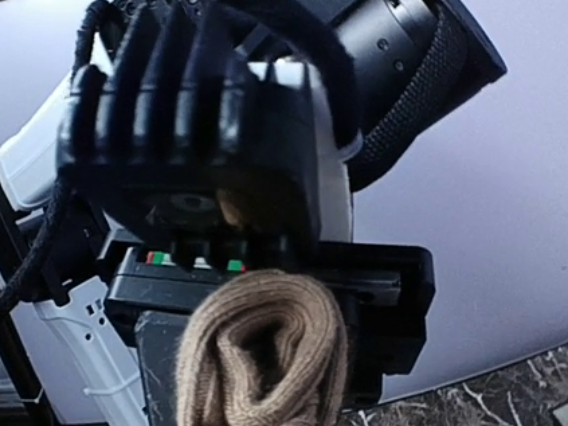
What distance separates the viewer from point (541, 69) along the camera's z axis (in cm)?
56.4

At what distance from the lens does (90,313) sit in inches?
13.46

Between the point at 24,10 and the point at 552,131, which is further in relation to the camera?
the point at 552,131

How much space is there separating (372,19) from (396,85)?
23 mm

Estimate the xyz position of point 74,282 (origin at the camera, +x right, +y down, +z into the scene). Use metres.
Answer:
(-0.166, 0.057, 0.339)

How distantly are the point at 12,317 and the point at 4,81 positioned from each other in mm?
330

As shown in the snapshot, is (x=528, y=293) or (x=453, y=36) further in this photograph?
(x=528, y=293)

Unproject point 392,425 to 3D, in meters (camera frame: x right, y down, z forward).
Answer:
(0.155, 0.290, 0.579)

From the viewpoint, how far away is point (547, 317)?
2.253 ft

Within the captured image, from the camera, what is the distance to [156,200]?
7.6 centimetres

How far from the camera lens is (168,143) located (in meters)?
0.058

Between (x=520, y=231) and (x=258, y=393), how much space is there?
0.667 meters

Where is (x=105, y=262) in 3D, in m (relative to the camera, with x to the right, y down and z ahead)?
(-0.053, 0.015, 0.129)

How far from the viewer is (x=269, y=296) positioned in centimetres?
7.7

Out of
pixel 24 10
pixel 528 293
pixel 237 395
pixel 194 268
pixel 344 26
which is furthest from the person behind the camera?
pixel 528 293

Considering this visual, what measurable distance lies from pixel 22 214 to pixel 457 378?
2.224 ft

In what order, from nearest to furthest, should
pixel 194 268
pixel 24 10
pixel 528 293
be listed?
pixel 194 268
pixel 24 10
pixel 528 293

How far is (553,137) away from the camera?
595mm

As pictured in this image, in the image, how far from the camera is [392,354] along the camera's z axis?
5.71 inches

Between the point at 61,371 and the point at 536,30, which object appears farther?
the point at 61,371

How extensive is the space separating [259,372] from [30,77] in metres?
0.541

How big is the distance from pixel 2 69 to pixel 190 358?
1.821 ft

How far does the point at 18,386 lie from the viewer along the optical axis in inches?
22.57
